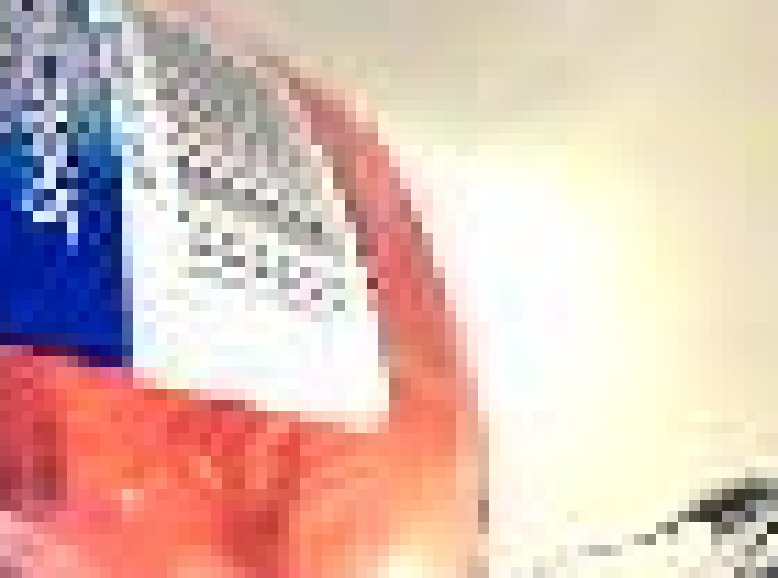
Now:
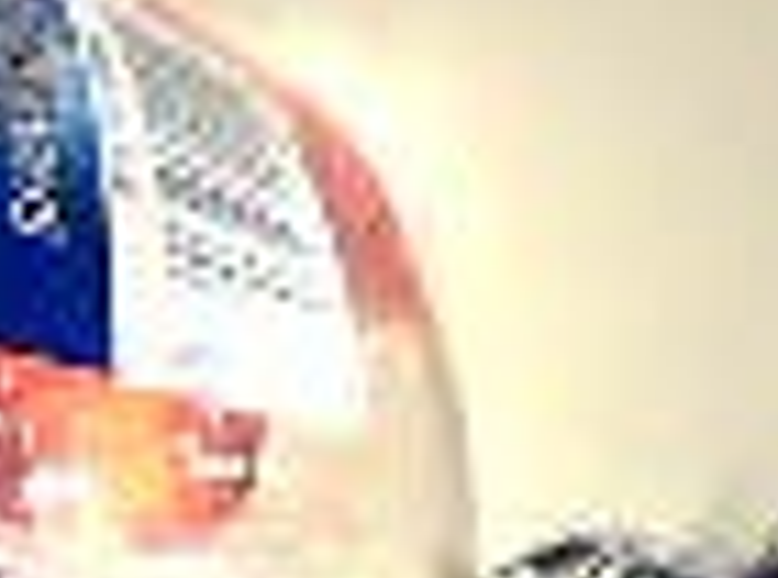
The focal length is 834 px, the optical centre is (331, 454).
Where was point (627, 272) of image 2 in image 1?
[695, 158]
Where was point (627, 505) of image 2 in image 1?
out of view
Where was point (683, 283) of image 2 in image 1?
[770, 166]
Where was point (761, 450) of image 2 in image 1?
out of view
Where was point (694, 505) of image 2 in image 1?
out of view
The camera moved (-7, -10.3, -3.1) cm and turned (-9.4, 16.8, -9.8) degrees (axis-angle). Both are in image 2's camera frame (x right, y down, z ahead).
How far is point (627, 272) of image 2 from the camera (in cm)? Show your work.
Same point in image 1: (695, 158)
Lens distortion: too large to triangulate
Depth ≈ 47.9 cm
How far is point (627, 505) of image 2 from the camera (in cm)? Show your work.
Same point in image 1: out of view, so can't triangulate
Depth ≈ 65.1 cm
